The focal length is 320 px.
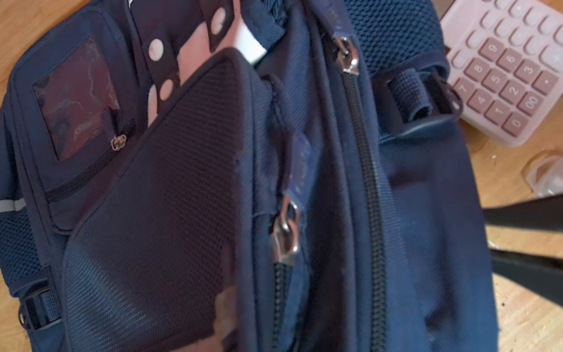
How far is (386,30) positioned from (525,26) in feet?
0.734

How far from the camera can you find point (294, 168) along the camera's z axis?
0.357 feet

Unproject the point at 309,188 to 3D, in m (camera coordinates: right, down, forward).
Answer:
(0.009, 0.004, 0.112)

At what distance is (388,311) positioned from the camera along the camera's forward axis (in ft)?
0.332

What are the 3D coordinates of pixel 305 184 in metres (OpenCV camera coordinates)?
(0.007, 0.003, 0.111)

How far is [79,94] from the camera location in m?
0.297

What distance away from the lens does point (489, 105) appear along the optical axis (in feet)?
1.030

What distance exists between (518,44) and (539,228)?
0.227 metres

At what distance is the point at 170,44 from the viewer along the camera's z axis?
232mm

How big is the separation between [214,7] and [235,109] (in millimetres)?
88

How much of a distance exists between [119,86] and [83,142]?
0.058m

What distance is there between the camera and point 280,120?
0.118 metres

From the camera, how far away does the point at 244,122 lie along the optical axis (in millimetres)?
110

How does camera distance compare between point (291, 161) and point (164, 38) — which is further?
point (164, 38)

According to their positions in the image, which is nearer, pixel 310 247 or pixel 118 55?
pixel 310 247

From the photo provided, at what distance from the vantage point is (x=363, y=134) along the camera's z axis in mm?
120

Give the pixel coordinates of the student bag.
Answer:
[430,237]

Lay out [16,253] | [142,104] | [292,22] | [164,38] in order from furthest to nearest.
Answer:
1. [16,253]
2. [142,104]
3. [164,38]
4. [292,22]
